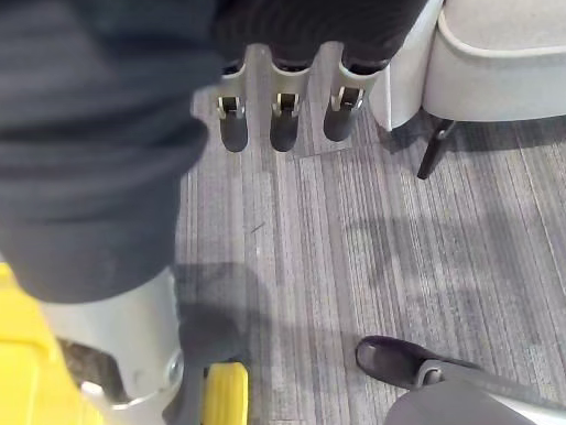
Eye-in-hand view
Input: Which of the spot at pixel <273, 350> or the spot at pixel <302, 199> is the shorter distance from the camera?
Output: The spot at pixel <273, 350>.
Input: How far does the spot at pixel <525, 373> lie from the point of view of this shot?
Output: Approx. 547 millimeters.
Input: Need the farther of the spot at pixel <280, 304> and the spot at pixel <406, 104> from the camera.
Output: The spot at pixel <280, 304>.
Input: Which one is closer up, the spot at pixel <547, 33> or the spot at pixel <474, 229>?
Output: The spot at pixel <547, 33>.
